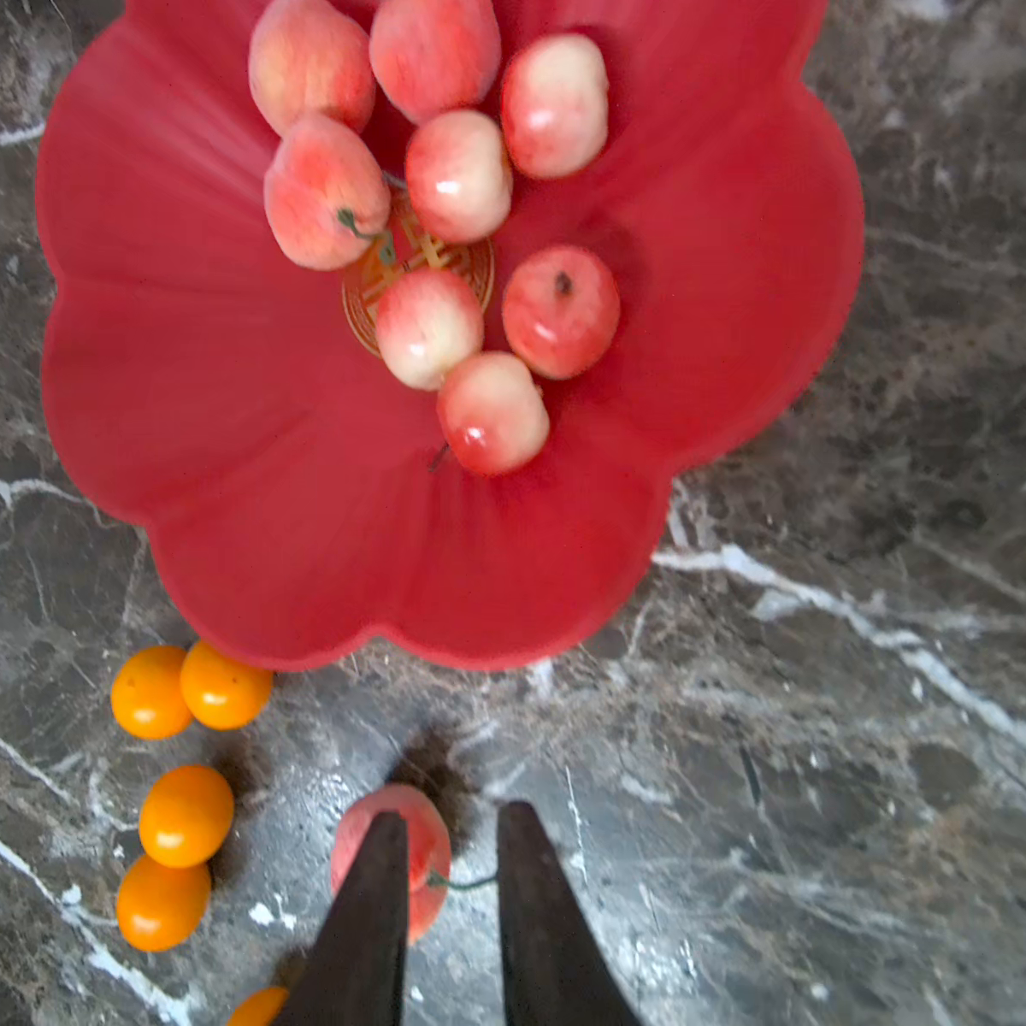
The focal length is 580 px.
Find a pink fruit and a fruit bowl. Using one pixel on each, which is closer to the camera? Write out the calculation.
Pink fruit: at (553, 94), depth ≈ 16.4 cm
Fruit bowl: at (234, 425), depth ≈ 22.0 cm
Compare the depths: 16.4 < 22.0
Closer: pink fruit
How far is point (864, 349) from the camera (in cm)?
16.9
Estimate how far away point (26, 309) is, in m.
0.277
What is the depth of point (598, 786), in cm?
19.0
